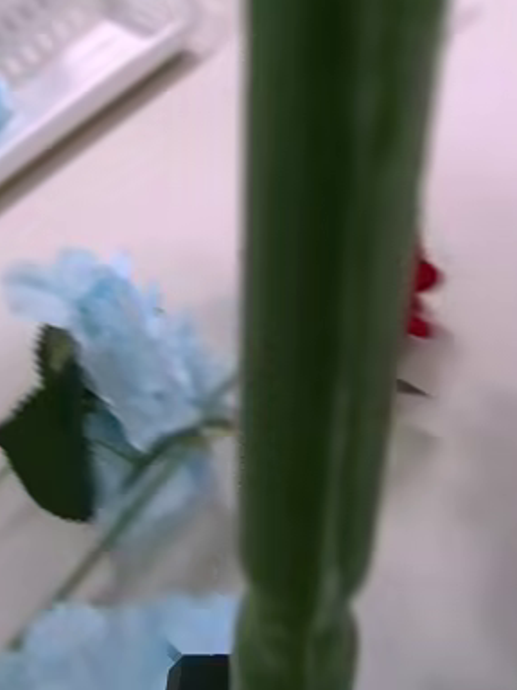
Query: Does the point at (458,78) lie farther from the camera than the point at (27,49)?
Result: no
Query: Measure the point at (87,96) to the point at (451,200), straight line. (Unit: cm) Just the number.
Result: 41.6
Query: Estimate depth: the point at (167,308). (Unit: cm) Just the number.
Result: 47.0
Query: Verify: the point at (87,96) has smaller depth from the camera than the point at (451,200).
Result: no
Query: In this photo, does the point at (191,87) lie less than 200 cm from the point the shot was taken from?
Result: yes
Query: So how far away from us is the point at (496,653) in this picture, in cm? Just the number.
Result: 25.8
